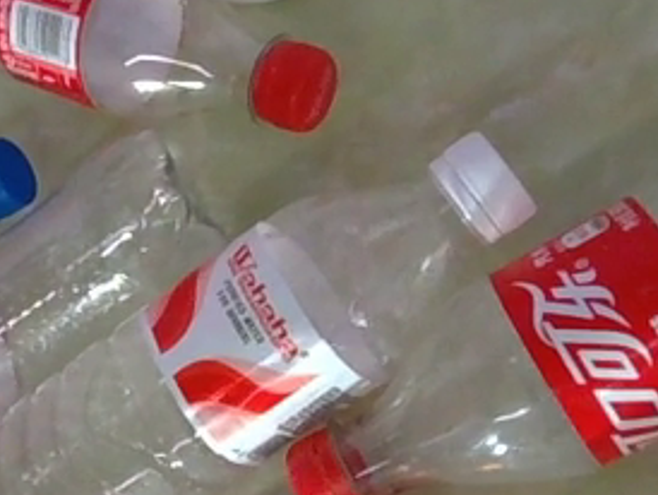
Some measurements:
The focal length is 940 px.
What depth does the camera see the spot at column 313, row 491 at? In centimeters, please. Maybe 28.3 centimeters.
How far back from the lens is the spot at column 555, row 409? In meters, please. Depth: 0.255 meters.
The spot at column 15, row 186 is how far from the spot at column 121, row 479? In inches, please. Estimated: 5.1 inches.
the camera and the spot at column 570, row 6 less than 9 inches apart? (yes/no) No.
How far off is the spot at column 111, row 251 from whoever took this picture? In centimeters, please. Roughly 33.3 centimeters.
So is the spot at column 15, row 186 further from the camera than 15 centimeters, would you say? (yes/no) Yes.
